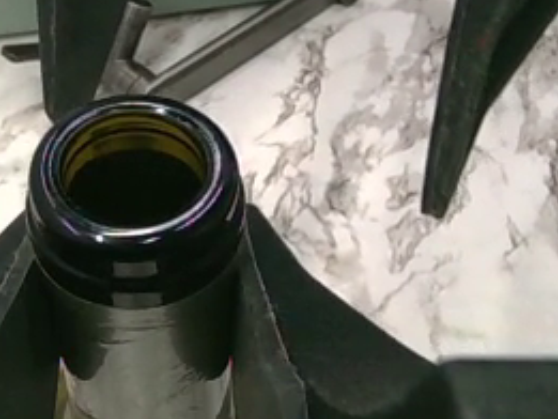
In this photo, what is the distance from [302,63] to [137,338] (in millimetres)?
458

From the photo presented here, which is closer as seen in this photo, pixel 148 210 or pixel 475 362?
pixel 475 362

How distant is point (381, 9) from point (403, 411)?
0.578 meters

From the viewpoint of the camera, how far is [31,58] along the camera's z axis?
0.499 m

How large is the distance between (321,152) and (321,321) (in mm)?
411

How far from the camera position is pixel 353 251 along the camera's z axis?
45.9cm

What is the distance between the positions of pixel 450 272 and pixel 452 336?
1.49 inches

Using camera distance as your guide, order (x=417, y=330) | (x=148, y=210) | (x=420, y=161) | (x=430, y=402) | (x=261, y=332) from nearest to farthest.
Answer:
(x=430, y=402), (x=261, y=332), (x=148, y=210), (x=417, y=330), (x=420, y=161)

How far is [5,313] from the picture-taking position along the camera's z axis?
0.309 feet

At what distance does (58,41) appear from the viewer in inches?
7.68

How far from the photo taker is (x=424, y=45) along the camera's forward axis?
56.4 cm

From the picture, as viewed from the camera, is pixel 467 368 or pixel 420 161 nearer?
pixel 467 368

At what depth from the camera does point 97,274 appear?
10.1 cm

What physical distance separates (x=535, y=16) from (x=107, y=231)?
125 mm

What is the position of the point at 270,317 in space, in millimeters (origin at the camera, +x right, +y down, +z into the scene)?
(-1, 12, 95)

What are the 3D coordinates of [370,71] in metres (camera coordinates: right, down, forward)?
(0.059, -0.090, 0.548)

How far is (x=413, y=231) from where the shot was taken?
1.532ft

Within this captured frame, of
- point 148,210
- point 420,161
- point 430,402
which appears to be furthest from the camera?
point 420,161

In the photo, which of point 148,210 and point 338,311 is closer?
point 338,311

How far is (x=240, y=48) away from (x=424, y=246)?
0.587 ft

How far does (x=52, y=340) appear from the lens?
4.20 inches

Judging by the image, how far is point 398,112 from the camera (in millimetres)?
524

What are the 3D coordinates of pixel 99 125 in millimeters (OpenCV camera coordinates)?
(-24, -11, 110)
